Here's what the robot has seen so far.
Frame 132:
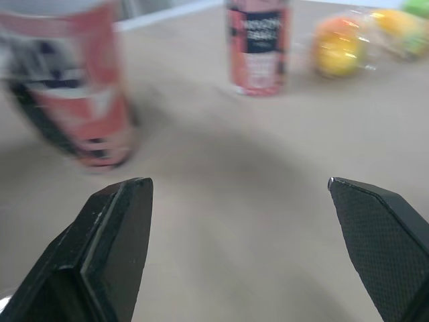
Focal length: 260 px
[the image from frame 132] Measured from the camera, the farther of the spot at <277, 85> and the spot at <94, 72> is the spot at <277, 85>.
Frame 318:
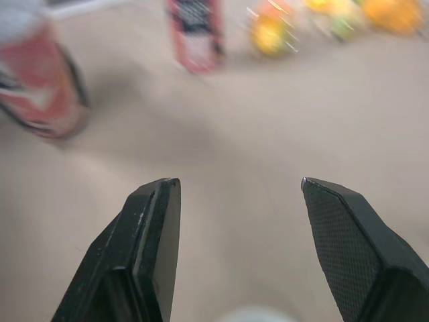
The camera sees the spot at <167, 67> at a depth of 378 mm.
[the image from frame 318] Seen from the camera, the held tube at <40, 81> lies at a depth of 227 mm.
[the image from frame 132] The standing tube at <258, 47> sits 289 mm from the camera.
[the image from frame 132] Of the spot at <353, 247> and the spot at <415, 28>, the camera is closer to the spot at <353, 247>.
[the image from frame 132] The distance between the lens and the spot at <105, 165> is 235 mm.
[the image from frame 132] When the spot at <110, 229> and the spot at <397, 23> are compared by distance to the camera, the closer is the spot at <110, 229>.
